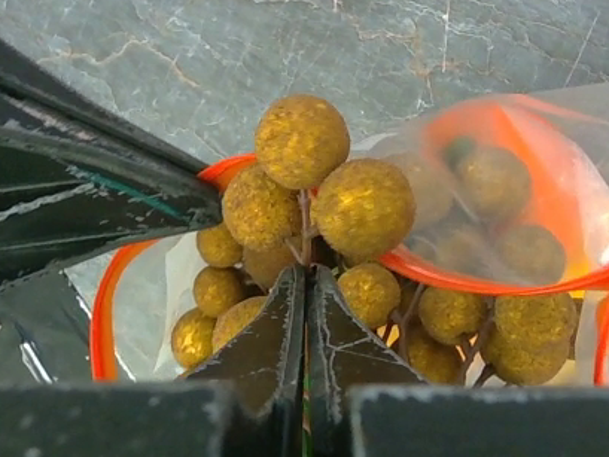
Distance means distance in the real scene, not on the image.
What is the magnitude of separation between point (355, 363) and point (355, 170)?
0.050 meters

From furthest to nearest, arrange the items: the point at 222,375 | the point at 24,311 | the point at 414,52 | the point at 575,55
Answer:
the point at 24,311, the point at 414,52, the point at 575,55, the point at 222,375

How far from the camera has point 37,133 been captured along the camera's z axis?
129mm

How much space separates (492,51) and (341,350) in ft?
1.007

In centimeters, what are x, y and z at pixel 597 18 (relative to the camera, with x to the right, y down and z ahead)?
(17.0, -12.1, 32.7)

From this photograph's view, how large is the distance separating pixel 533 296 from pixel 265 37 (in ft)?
1.012

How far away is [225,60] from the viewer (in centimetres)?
42.3

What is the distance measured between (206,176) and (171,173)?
0.011 m

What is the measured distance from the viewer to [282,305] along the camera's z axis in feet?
0.376

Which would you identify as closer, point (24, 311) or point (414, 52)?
point (414, 52)

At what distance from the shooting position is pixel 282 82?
0.403 metres

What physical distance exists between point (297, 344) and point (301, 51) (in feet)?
1.101

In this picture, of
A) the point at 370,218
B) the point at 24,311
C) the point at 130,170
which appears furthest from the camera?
the point at 24,311

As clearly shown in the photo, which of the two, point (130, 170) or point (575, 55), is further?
point (575, 55)

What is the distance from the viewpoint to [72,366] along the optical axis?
17.77 inches

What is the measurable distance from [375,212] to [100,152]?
6.7cm

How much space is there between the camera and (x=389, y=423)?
0.108ft

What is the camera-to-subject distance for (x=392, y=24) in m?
0.375

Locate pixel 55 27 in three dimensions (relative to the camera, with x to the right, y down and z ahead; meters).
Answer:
(-0.213, -0.172, 0.492)

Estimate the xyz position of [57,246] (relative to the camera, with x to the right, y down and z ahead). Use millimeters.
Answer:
(-67, 5, 159)

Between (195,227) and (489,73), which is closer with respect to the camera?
(195,227)

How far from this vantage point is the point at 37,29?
50.0cm

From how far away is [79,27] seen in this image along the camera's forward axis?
48.2 centimetres
